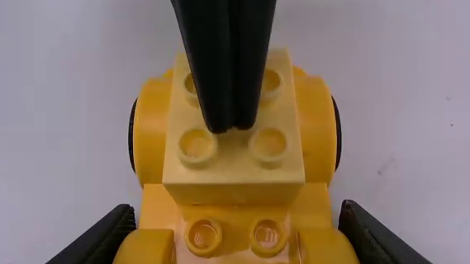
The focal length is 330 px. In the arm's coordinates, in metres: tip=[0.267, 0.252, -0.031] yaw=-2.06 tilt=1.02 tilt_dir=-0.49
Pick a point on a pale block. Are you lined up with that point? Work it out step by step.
Pale block: pixel (234, 186)
Going straight down, the gripper lands at: (235, 221)
Error right in the picture ≈ 0.000 m
Error up in the picture ≈ 0.001 m
Picture right, in the arm's axes = (cos(yaw), sin(yaw)) = (cos(-2.06), sin(-2.06)) = (-0.470, -0.883)
Picture up, in the arm's axes = (-sin(yaw), cos(yaw)) = (0.883, -0.470)
Move = error right × picture right + error up × picture up = 0.000 × (-0.470, -0.883) + 0.001 × (0.883, -0.470) = (0.001, 0.000) m
New position = tip + move = (0.267, 0.252) + (0.001, 0.000) = (0.268, 0.252) m
Distance to move = √(0.001² + 0.000²) = 0.001 m
Lined up (within 0.02 m)? 0.001 < 0.02, so yes
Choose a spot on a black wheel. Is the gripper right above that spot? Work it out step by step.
Black wheel: pixel (339, 133)
Going straight down, the gripper lands at: (235, 221)
Error right in the picture ≈ 0.029 m
Error up in the picture ≈ 0.021 m
Picture right, in the arm's axes = (cos(yaw), sin(yaw)) = (cos(-2.06), sin(-2.06)) = (-0.470, -0.883)
Picture up, in the arm's axes = (-sin(yaw), cos(yaw)) = (0.883, -0.470)
Move = error right × picture right + error up × picture up = 0.029 × (-0.470, -0.883) + 0.021 × (0.883, -0.470) = (0.005, -0.035) m
New position = tip + move = (0.267, 0.252) + (0.005, -0.035) = (0.272, 0.217) m
Distance to move = √(0.005² + (-0.035)²) = 0.035 m
Lined up (within 0.02 m)? 0.035 ≥ 0.02, so no
